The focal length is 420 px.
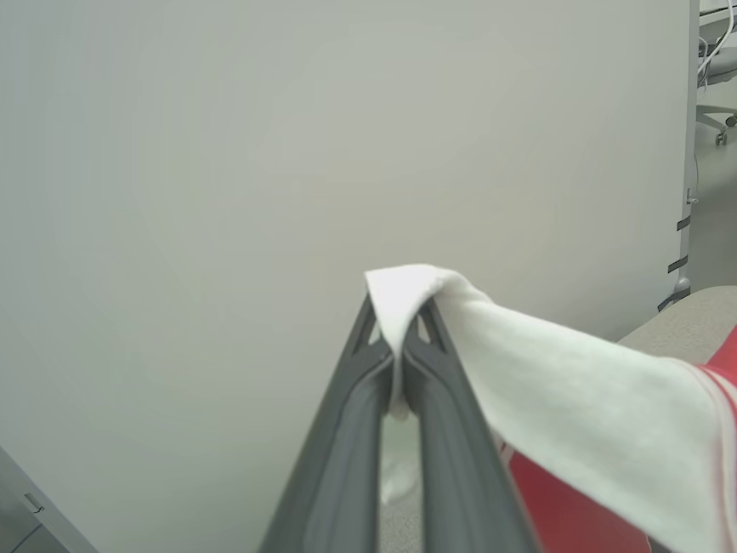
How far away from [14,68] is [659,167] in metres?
0.911

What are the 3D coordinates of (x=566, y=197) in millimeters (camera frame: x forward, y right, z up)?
(657, 321, 128)

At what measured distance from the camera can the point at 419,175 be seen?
0.567 metres

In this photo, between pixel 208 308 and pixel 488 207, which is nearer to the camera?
pixel 208 308

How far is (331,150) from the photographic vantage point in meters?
0.519

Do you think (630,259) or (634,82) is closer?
(634,82)

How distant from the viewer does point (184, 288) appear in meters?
0.526

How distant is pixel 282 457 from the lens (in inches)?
26.29

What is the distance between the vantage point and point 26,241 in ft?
1.494

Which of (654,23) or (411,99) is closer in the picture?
(411,99)

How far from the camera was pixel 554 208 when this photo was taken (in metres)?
0.659

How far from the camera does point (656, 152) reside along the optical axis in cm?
68.5

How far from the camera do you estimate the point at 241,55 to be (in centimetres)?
45.3

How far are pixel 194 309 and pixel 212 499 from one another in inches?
13.06

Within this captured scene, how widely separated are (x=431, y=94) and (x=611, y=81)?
30.6 centimetres

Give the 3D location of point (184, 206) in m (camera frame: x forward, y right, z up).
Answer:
(0.491, -0.216, 0.083)

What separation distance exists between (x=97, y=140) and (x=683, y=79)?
2.820 feet

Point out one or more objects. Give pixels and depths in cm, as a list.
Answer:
- pale grey partition wall [263, 140]: 49.1 cm
